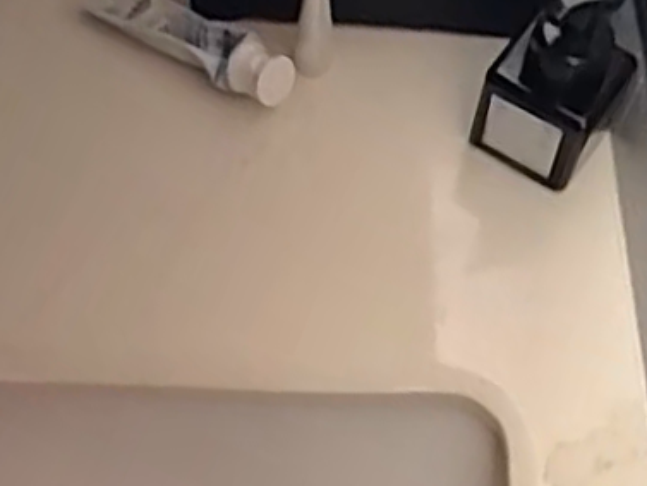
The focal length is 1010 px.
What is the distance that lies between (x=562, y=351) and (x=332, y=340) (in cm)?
12.8

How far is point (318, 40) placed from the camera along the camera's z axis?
62.4cm

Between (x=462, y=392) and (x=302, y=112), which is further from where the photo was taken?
(x=302, y=112)

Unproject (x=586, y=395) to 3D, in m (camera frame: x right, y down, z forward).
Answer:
(0.140, 0.081, 0.532)

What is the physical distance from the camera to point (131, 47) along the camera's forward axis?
2.112 ft

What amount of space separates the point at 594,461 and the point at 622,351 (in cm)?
6.7

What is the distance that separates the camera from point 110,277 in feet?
1.821

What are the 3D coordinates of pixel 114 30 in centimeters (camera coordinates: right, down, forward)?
(-13.2, -13.5, 64.7)

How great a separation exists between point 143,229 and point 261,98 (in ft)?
0.342

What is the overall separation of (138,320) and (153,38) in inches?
7.42

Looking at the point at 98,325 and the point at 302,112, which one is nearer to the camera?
the point at 98,325

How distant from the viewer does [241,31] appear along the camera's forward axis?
2.025ft

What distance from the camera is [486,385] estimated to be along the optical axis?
0.542 m

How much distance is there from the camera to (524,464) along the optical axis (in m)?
0.514

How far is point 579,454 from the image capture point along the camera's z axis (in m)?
0.514

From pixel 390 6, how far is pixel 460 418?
0.863 feet

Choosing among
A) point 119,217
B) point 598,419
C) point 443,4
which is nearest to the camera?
point 598,419

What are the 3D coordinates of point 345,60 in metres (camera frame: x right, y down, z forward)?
(0.014, -0.116, 0.645)

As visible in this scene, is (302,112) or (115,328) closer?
(115,328)

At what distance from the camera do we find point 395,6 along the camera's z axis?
0.635 meters

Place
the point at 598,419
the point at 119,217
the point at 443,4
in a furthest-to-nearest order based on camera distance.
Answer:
the point at 443,4, the point at 119,217, the point at 598,419

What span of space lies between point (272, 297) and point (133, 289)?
0.248 feet

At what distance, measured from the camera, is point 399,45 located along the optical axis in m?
0.655
